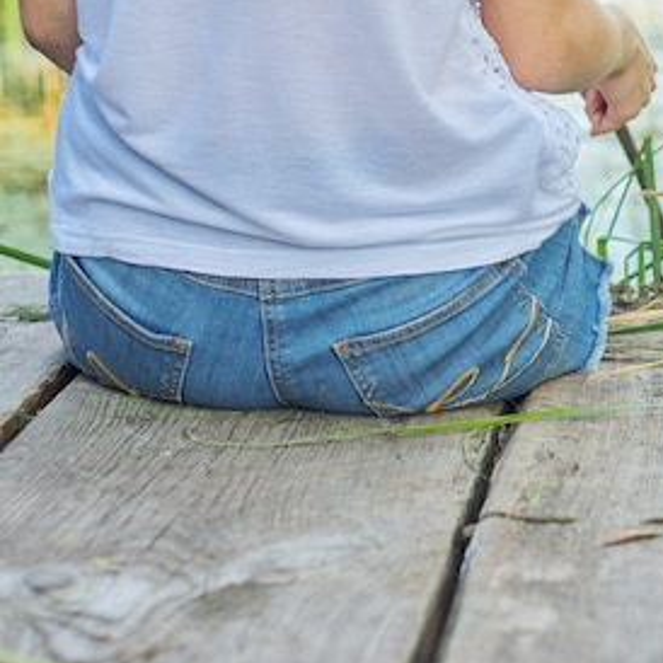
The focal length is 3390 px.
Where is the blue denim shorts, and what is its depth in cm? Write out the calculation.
Location: (337, 335)
Edge pixels: (61, 335), (603, 325)
Span in pixels = √((603 - 61)² + (335 - 325)²) = 542 px
Physical span ≈ 35.0 cm
Distance = focal length · physical span / span in pixels = 3390 · 35.0 / 542 = 218.9 cm
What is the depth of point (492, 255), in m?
2.202
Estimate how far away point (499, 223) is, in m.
2.201
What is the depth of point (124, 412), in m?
2.205
